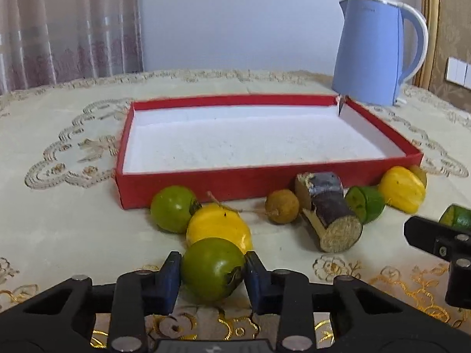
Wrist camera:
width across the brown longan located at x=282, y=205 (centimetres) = 2.6
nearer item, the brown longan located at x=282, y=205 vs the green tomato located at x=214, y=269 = green tomato
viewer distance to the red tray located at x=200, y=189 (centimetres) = 23.1
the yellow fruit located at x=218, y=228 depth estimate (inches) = 7.2
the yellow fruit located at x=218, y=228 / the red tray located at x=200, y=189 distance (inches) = 2.2
